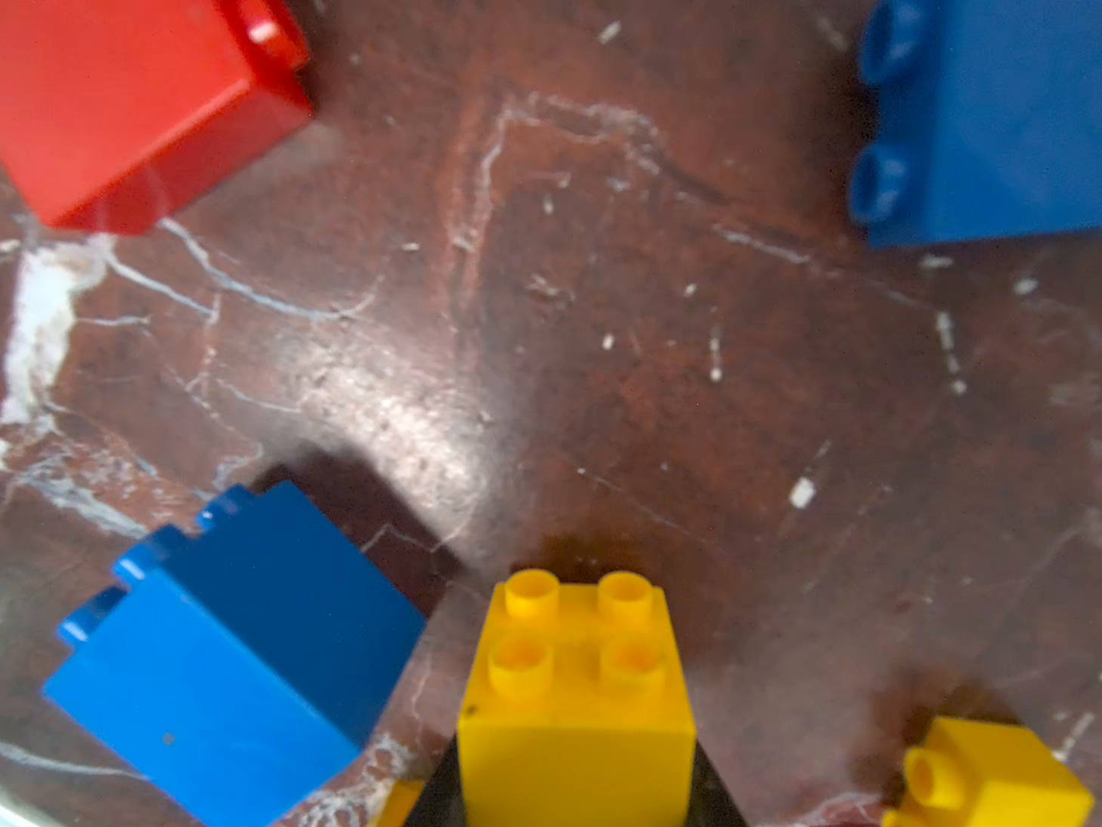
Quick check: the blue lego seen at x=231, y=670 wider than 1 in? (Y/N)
Y.

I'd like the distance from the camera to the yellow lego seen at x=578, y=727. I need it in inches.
2.7

